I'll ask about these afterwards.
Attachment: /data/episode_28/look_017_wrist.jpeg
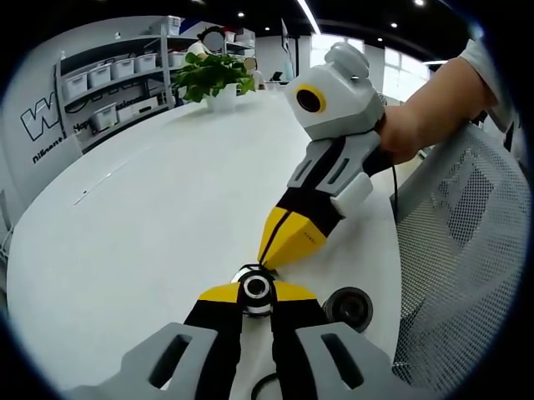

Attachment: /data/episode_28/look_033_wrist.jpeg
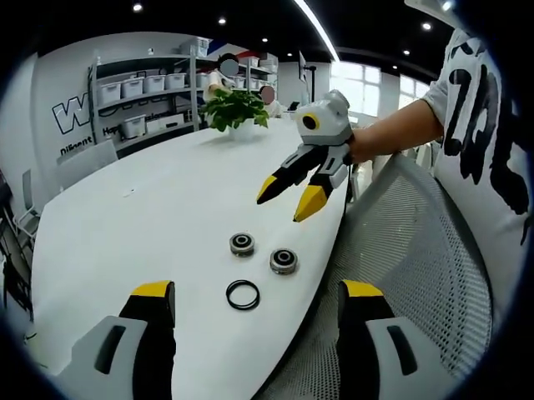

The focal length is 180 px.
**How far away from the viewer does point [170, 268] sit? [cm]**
~25.3 cm

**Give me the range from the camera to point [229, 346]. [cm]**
~16.0 cm

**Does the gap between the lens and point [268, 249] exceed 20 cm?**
yes

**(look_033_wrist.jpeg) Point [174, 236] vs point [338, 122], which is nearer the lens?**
point [338, 122]

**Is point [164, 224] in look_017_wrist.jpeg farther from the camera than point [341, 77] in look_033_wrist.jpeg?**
no

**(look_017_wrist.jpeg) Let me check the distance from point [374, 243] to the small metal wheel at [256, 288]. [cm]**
~14.1 cm

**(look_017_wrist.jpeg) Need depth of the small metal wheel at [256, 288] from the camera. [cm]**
~12.8 cm

